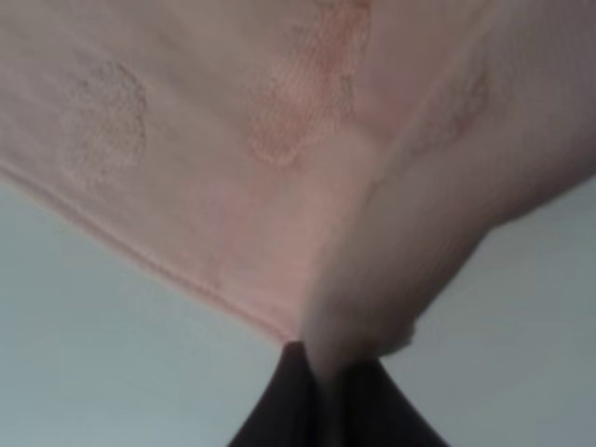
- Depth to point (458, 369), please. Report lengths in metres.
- I'd estimate 0.178 metres.
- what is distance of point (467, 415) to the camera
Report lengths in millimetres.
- Maybe 180 millimetres.
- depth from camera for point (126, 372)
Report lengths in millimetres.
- I'd say 186 millimetres.
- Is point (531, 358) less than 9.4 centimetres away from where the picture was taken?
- No
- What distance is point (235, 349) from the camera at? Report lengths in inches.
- Roughly 7.2 inches.
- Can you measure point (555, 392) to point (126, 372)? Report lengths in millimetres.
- 136 millimetres or so.
